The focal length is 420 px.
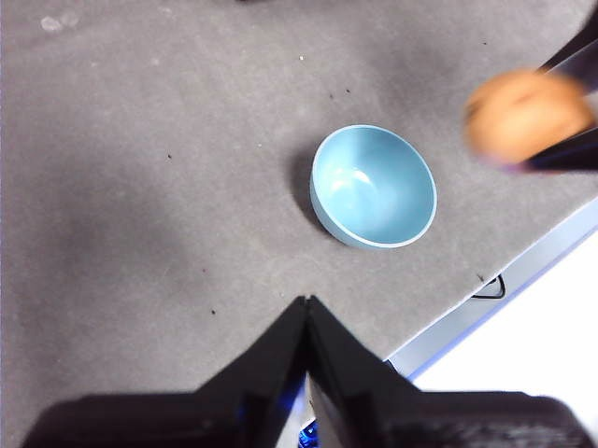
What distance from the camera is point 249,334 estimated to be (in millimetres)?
348

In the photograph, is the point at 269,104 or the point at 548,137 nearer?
the point at 548,137

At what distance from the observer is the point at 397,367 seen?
1.240 ft

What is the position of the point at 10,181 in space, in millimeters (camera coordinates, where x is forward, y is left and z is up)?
(336, 233, 34)

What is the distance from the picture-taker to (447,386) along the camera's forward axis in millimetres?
377

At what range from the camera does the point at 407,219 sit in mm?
393

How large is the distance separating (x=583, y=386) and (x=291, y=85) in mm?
428

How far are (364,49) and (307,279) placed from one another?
0.298m

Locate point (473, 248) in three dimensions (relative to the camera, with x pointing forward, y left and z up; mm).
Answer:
(449, -176, -26)

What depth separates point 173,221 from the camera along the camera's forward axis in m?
0.364

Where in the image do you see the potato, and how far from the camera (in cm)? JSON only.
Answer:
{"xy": [527, 114], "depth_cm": 18.6}

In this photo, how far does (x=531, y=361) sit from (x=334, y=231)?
0.236 meters

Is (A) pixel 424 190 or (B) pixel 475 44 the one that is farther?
(B) pixel 475 44

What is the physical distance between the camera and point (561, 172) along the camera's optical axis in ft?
0.616

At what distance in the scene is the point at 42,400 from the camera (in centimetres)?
29.1

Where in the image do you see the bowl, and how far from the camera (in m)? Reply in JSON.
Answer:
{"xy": [374, 187], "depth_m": 0.426}

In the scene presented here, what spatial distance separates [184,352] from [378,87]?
1.164 feet

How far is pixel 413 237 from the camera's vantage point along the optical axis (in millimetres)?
364

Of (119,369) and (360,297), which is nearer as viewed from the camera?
(119,369)
